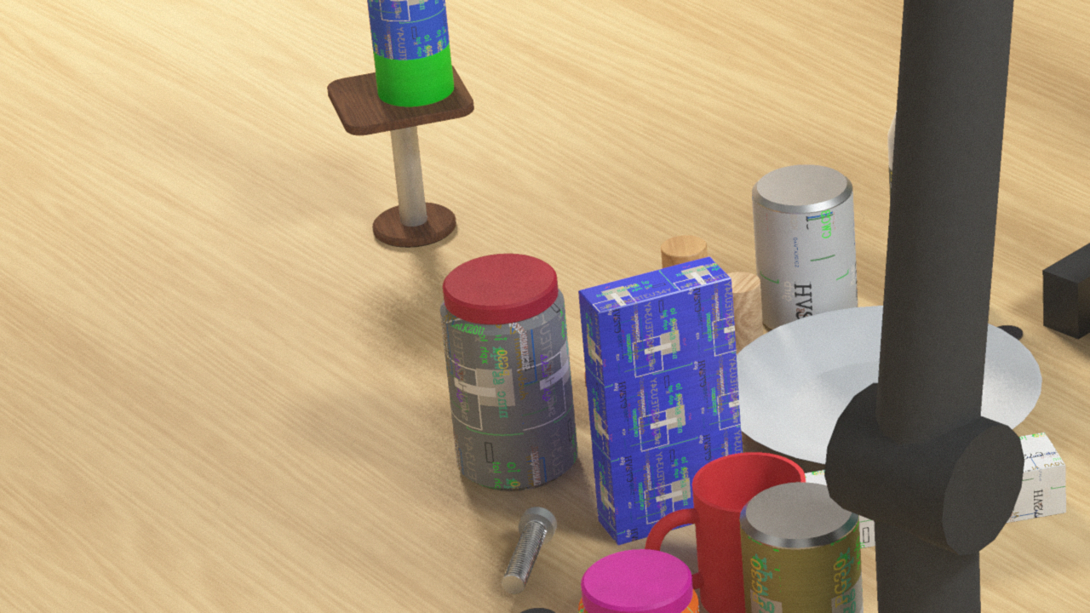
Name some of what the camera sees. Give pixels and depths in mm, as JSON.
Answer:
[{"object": "box", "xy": [658, 390], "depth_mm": 2313}, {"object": "can", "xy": [804, 243], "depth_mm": 2541}]

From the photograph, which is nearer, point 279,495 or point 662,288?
point 662,288

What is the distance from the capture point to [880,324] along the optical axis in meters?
2.558

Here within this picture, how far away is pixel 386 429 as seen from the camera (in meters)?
2.517

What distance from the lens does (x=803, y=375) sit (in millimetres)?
2524

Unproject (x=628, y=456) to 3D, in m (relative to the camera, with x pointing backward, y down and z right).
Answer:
(-2.327, 0.100, 0.056)

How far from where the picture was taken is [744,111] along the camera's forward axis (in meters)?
2.930

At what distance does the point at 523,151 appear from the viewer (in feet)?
9.506

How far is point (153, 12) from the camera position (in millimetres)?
3214

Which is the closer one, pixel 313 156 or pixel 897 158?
pixel 897 158

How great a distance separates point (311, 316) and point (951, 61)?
2.787 feet

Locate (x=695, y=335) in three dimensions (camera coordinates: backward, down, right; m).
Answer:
(-2.305, 0.019, 0.099)

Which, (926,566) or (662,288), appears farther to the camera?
(662,288)

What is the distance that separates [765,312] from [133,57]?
0.789 m

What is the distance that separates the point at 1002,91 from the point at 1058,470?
438 millimetres

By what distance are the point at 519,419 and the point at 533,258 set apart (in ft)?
0.369

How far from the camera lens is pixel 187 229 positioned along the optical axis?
9.258 ft

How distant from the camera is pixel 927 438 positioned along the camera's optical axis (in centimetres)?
202.9
